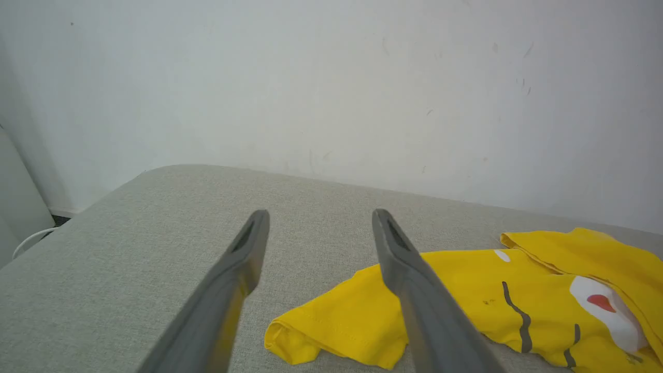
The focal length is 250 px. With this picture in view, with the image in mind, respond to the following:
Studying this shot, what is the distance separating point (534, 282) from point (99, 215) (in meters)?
0.500

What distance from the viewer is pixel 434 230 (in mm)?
340

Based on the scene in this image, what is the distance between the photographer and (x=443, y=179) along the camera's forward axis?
1.948ft

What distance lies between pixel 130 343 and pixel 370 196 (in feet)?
1.099

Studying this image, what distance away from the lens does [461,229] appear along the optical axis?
35.2 cm

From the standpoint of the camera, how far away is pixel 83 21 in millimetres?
487

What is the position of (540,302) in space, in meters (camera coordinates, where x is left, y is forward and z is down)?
(-0.183, 0.212, 0.106)

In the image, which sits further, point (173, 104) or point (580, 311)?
point (173, 104)

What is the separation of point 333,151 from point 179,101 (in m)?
0.362

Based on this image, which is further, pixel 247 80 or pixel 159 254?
pixel 247 80

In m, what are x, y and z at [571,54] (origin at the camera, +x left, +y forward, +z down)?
(-0.446, 0.440, -0.232)

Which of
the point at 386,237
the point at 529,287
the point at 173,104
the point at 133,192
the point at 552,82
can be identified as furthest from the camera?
the point at 173,104

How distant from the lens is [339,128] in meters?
0.560

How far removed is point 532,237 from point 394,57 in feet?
1.215

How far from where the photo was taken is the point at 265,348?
191 mm

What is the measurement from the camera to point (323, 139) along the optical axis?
57.6cm

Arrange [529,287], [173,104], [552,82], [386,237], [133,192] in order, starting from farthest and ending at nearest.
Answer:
[173,104]
[552,82]
[133,192]
[529,287]
[386,237]

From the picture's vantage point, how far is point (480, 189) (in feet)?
1.959

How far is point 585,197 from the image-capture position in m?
0.579

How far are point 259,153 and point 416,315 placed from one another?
0.587 metres

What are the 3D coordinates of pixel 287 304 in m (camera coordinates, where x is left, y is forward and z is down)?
(0.036, 0.222, 0.109)

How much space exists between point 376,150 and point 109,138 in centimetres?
66.6

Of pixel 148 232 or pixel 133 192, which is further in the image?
pixel 133 192
